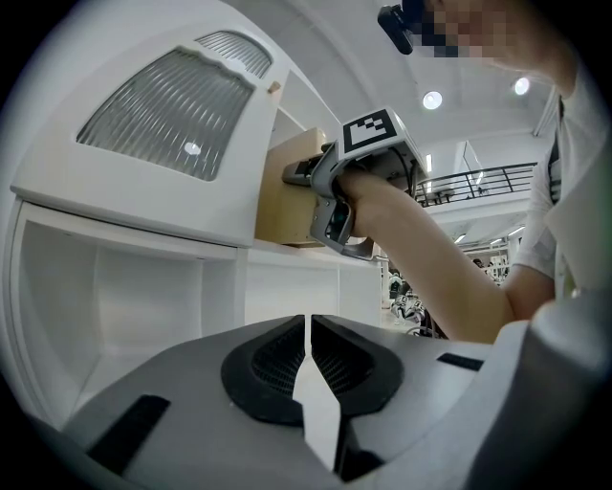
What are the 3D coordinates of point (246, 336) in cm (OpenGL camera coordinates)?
(-3.5, -5.3, -7.1)

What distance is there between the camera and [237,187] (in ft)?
0.527

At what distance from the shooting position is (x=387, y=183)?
13.0 centimetres

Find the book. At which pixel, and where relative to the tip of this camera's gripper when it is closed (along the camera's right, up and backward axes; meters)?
(287, 202), offset (-0.040, 0.120, -0.115)

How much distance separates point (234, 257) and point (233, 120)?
20.3cm

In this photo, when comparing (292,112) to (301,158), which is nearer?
(301,158)

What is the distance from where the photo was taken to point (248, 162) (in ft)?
0.573

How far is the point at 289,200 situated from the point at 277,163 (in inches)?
3.82

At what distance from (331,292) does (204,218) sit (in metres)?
0.719

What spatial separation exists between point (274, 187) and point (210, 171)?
0.123m

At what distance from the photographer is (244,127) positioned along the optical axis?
171mm

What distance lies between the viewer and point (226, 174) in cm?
15.0

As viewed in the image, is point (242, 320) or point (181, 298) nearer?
point (242, 320)

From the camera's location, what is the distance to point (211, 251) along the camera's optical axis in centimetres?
14.4

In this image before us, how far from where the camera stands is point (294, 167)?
0.197m

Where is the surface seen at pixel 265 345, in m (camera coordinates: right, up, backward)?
(-0.022, -0.052, -0.064)

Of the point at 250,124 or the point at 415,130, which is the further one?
the point at 415,130

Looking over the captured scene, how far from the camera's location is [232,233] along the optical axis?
0.151 metres
